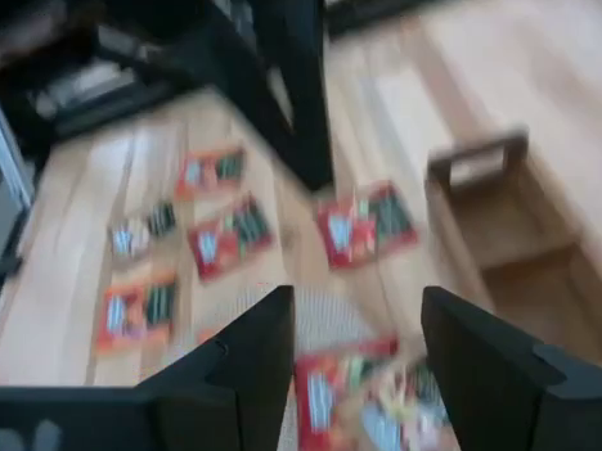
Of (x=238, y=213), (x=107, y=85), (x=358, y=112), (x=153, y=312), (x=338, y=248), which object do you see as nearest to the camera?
(x=338, y=248)

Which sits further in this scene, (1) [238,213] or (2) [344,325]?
(1) [238,213]

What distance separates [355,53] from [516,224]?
1.000ft

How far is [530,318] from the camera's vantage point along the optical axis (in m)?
0.26

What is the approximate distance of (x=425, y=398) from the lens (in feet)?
0.85

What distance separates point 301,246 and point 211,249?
0.288ft

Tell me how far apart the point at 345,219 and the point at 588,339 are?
193 millimetres

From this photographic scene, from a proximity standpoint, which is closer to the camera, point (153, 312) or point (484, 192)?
point (484, 192)

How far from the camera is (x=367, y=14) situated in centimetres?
52.4

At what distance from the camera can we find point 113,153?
54.9cm

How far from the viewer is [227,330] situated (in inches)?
3.11

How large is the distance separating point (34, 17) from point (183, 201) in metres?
0.33

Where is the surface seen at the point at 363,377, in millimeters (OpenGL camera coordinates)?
(41, -99, -272)

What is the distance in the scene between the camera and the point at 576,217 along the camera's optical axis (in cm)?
24.7

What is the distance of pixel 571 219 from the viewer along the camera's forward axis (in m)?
0.25

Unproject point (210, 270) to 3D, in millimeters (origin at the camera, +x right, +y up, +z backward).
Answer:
(-81, -40, -380)

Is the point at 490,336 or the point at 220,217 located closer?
the point at 490,336

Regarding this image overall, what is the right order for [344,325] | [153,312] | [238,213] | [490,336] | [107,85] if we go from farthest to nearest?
[107,85], [238,213], [153,312], [344,325], [490,336]

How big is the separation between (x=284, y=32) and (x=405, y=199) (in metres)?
0.27

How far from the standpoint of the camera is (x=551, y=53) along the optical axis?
1.320 feet

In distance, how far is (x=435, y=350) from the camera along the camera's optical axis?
0.09m

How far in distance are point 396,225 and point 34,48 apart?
0.891ft

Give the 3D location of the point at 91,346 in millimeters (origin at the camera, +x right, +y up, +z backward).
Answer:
(-185, -107, -376)
